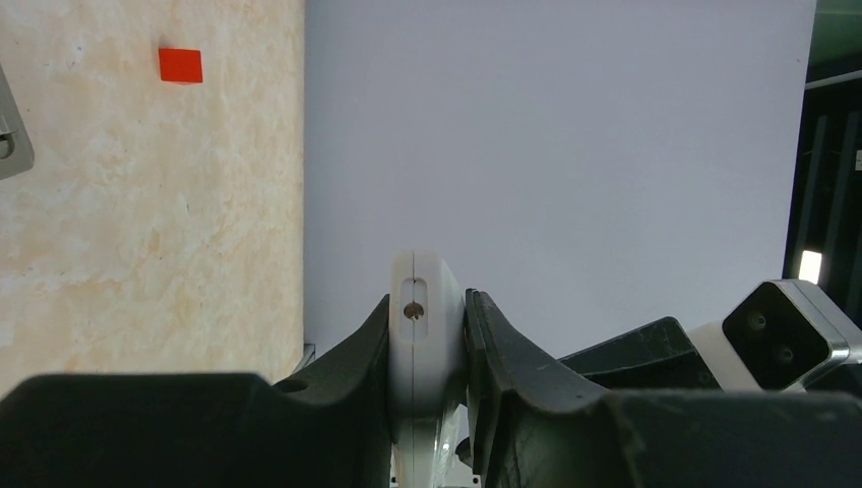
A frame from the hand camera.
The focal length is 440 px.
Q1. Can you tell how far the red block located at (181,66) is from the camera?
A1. About 35.6 cm.

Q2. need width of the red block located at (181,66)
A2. About 3.5 cm across.

